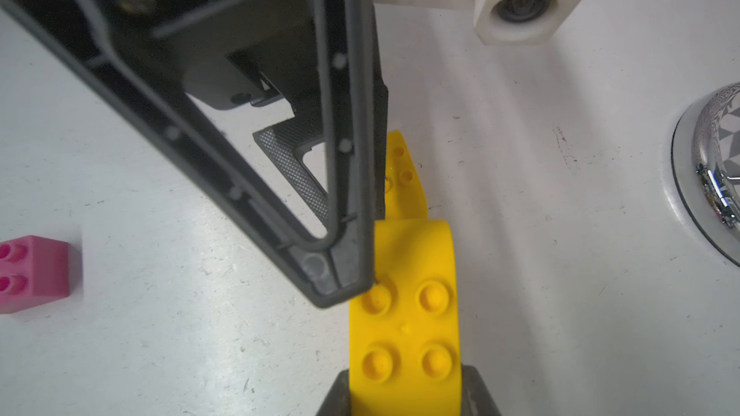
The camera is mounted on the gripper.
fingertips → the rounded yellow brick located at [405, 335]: 23 millimeters
